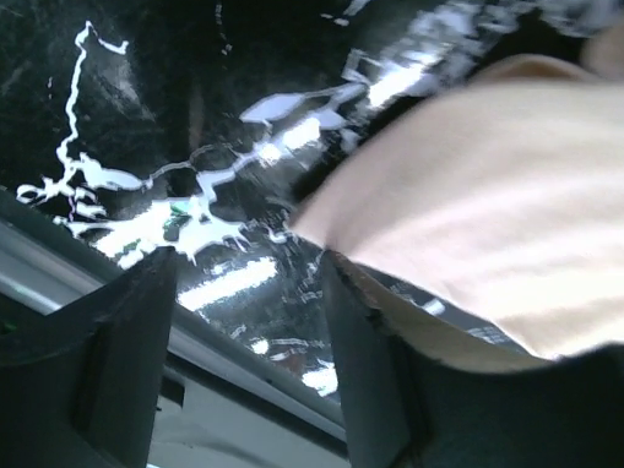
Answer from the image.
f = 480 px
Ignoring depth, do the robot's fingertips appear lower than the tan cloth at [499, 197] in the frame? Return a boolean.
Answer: True
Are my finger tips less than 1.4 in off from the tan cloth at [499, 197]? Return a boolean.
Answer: False
